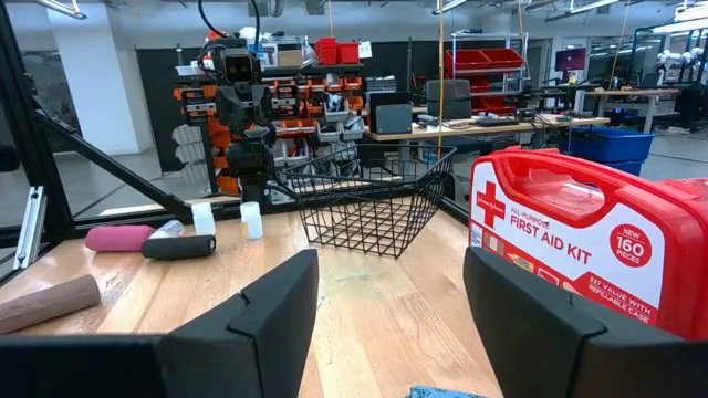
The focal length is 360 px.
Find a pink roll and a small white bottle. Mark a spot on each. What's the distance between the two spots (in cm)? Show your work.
Pink roll: pixel (122, 238), depth ≈ 59.7 cm
Small white bottle: pixel (170, 230), depth ≈ 61.0 cm
Gap across the image ≈ 7.7 cm
Depth gap = 61.0 - 59.7 = 1.3 cm
Distance = √(gap across the image² + depth gap²) = √(7.7² + 1.3²) = 7.8 cm
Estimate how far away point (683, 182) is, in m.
0.254
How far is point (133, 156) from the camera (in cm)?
478.2
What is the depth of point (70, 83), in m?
4.450
